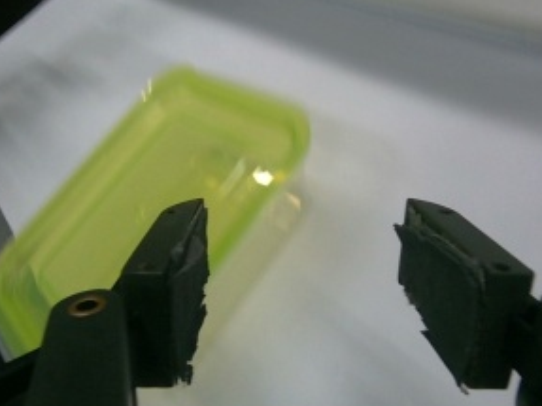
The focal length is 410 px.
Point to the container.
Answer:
[153,208]

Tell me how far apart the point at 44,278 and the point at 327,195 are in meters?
0.142

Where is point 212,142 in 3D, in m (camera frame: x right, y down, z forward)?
(-0.027, -0.028, 0.193)

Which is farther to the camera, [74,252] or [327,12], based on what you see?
[327,12]

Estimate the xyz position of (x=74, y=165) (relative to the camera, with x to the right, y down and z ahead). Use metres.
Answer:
(-0.145, -0.028, 0.302)

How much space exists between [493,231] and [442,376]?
0.063 metres

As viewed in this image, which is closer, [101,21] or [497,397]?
[497,397]

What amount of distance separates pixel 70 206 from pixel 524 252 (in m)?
0.205

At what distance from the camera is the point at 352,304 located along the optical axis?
17.8 centimetres

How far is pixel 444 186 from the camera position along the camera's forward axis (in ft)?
0.621

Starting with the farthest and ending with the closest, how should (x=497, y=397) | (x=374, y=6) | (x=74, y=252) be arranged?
(x=374, y=6)
(x=74, y=252)
(x=497, y=397)

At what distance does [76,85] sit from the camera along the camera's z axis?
0.358 m

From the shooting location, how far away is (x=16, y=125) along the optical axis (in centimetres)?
36.2

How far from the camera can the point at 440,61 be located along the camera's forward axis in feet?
0.741

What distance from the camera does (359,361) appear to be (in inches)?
6.51

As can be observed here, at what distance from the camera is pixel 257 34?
0.985ft

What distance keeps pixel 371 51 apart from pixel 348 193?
0.326ft

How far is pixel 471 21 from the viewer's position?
0.729ft
